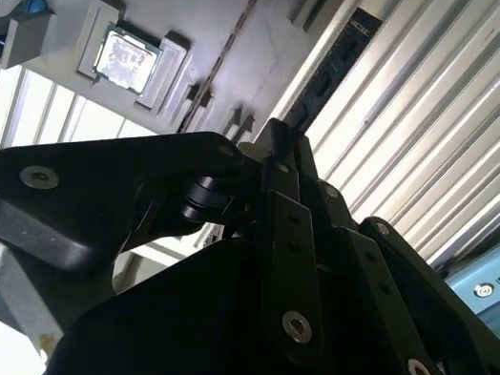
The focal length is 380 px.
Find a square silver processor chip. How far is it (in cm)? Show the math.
Location: (128, 59)
Endpoints: (100, 48), (151, 73)
Size in the image = √((151 - 100)² + (73 - 48)²) = 57 px
Actual size ≈ 3.6 cm
Distance = focal length · actual size / size in the image = 380 · 3.6 / 57 = 24.0 cm
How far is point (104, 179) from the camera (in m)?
0.080
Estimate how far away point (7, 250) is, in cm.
6.6
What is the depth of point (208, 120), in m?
0.279
